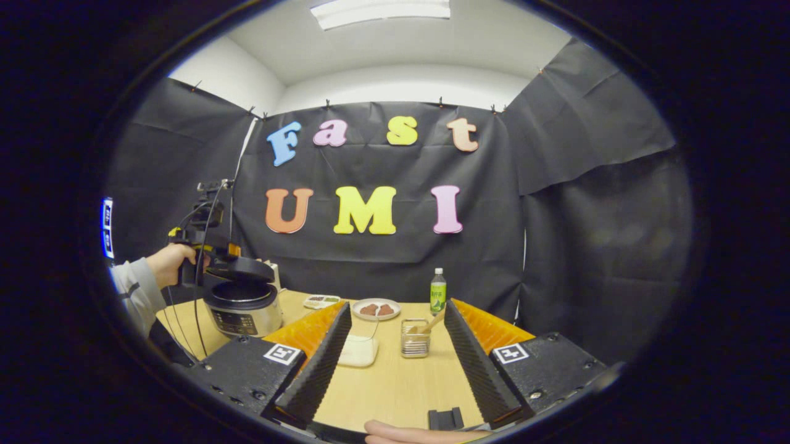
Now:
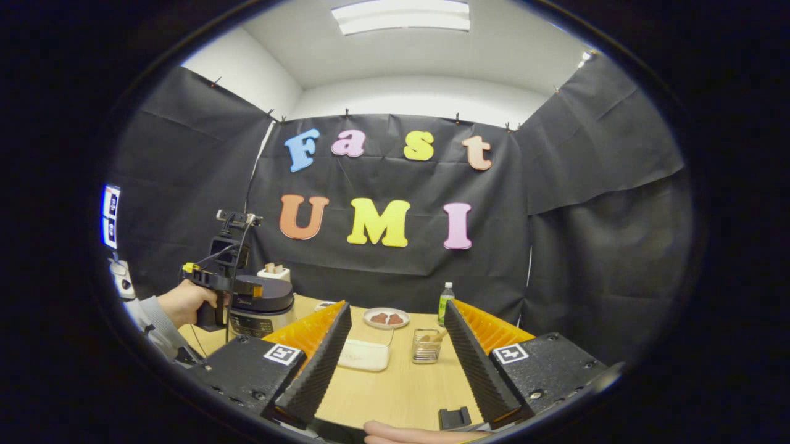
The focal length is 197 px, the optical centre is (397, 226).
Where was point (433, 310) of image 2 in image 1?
[425, 299]
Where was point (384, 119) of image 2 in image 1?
[366, 107]
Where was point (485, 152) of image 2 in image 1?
[471, 133]
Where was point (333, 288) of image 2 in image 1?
[322, 281]
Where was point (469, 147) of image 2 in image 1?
[454, 129]
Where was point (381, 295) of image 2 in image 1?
[371, 286]
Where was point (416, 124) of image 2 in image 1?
[398, 109]
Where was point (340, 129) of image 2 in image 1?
[321, 120]
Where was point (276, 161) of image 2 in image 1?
[260, 157]
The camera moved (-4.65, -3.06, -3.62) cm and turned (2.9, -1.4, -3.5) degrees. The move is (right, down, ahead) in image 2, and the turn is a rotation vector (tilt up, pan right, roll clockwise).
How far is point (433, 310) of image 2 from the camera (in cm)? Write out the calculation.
In image 1: (425, 299)
Lens distortion: too large to triangulate
Depth by eye ≈ 105.7 cm
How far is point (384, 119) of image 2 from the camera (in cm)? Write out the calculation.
In image 1: (366, 107)
Lens distortion: too large to triangulate
Depth by eye ≈ 128.1 cm
